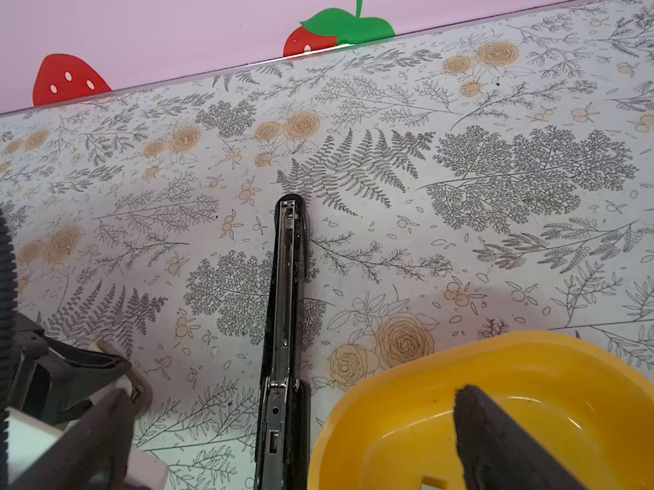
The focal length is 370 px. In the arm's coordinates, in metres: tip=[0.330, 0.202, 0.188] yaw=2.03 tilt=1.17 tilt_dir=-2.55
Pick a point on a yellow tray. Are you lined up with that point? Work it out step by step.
Yellow tray: at (344, 449)
Going straight down, the gripper lands at: (370, 473)
Offset right in the picture ~ -0.009 m
Offset up in the picture ~ 0.008 m
Picture right, in the arm's axes = (cos(yaw), sin(yaw)) = (cos(2.03), sin(2.03)) = (-0.443, 0.896)
Picture up, in the arm's axes = (-sin(yaw), cos(yaw)) = (-0.896, -0.443)
Move = offset right * picture right + offset up * picture up = -0.009 * (-0.443, 0.896) + 0.008 * (-0.896, -0.443) = (-0.003, -0.012) m
Target = tip + move = (0.330, 0.202) + (-0.003, -0.012) = (0.327, 0.190) m
Length of the move = sqrt((-0.003)**2 + (-0.012)**2) = 0.012 m
Lined up (within 0.02 m)? 0.012 < 0.02, so yes
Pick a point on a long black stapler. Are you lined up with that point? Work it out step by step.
Long black stapler: at (286, 287)
Going straight down, the gripper lands at: (370, 473)
Offset right in the picture ~ -0.046 m
Offset up in the picture ~ 0.106 m
Picture right, in the arm's axes = (cos(yaw), sin(yaw)) = (cos(2.03), sin(2.03)) = (-0.443, 0.896)
Picture up, in the arm's axes = (-sin(yaw), cos(yaw)) = (-0.896, -0.443)
Move = offset right * picture right + offset up * picture up = -0.046 * (-0.443, 0.896) + 0.106 * (-0.896, -0.443) = (-0.075, -0.088) m
Target = tip + move = (0.330, 0.202) + (-0.075, -0.088) = (0.255, 0.114) m
Length of the move = sqrt((-0.075)**2 + (-0.088)**2) = 0.116 m
Lined up (within 0.02 m)? 0.116 >= 0.02, so no
